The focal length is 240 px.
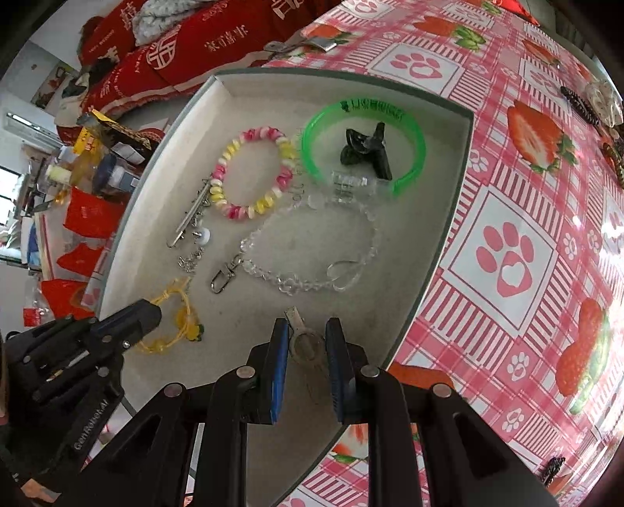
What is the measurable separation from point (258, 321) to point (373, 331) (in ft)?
0.22

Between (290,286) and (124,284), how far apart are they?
0.16m

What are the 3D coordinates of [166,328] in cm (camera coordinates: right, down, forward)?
(-10.8, 4.9, 16.0)

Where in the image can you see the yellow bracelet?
(183, 319)

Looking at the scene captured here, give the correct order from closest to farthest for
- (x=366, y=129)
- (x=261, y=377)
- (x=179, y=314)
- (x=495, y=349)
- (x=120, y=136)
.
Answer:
(x=261, y=377) → (x=495, y=349) → (x=366, y=129) → (x=179, y=314) → (x=120, y=136)

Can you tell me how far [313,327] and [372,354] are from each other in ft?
0.12

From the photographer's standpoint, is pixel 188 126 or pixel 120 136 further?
pixel 120 136

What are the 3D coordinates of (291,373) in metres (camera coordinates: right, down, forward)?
(-0.008, 0.062, 0.130)

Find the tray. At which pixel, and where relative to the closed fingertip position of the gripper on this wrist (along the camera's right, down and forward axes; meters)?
[403,253], offset (0.051, -0.043, -0.008)

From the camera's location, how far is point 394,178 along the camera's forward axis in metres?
0.12

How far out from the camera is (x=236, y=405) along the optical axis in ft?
0.20

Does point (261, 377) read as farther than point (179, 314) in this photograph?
No

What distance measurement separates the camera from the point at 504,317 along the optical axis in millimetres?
103

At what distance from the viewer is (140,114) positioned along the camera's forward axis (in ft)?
3.71

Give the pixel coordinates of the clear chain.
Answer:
(312, 285)

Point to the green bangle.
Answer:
(312, 156)

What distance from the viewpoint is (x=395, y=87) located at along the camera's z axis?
0.355 feet

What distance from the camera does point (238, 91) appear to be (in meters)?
0.17

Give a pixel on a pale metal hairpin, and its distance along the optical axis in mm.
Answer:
[306, 347], 128 mm

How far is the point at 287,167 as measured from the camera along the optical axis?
0.14 metres

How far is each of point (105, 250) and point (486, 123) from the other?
0.34m

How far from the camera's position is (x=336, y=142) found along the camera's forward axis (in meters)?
0.14

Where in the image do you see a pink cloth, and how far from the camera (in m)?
(507, 253), 0.107 m
